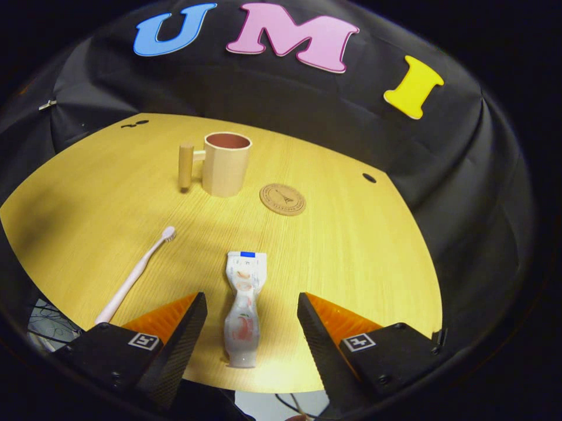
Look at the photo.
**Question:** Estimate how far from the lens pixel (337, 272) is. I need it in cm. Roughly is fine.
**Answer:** 27cm

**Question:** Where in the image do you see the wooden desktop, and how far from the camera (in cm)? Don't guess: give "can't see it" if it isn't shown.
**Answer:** (357, 257), 31cm

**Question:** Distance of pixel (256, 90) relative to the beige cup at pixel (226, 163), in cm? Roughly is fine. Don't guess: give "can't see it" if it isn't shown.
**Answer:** 44cm

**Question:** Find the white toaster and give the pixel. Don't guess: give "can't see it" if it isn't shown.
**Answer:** can't see it

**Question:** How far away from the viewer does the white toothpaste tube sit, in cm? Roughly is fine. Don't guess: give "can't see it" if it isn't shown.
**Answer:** 16cm

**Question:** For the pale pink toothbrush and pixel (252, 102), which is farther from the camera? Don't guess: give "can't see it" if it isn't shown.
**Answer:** Pixel (252, 102)

